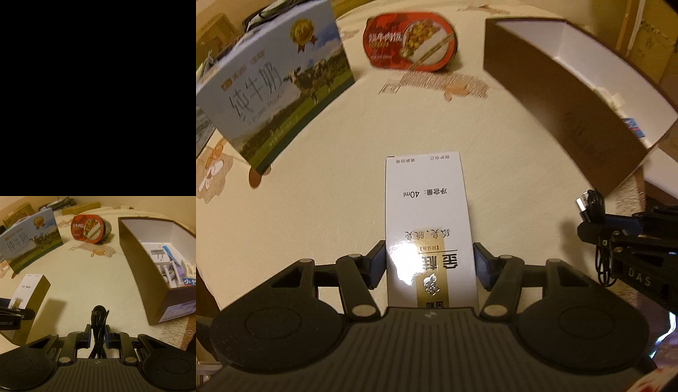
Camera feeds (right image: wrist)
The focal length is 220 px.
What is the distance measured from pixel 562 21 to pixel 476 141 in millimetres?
408

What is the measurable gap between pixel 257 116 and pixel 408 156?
29.6cm

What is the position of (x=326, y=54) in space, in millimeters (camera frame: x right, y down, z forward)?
(-190, -252, 325)

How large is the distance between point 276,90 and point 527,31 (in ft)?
1.622

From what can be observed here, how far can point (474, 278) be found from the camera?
0.431 ft

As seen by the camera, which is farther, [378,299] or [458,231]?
[378,299]

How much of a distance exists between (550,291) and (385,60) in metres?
0.501

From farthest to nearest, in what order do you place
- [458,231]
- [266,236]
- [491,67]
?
1. [491,67]
2. [266,236]
3. [458,231]

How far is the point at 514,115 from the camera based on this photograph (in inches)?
13.44

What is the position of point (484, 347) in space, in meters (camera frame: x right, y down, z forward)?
(0.014, 0.040, 0.046)

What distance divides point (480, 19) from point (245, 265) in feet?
2.938

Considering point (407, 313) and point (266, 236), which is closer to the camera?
point (407, 313)

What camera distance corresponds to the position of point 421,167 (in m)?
0.163

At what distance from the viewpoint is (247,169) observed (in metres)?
0.339

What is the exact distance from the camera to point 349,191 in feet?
0.962

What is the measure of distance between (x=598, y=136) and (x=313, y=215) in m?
0.392

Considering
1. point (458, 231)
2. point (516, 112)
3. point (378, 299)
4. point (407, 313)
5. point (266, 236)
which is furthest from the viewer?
point (516, 112)

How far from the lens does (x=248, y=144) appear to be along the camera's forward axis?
274 mm

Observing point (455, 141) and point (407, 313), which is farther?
point (455, 141)

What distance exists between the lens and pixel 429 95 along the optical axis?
1.237 feet

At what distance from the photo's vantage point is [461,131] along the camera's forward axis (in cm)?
33.0

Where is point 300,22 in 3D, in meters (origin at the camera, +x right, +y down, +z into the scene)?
(-0.211, -0.274, 0.239)

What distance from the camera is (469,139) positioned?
12.62 inches
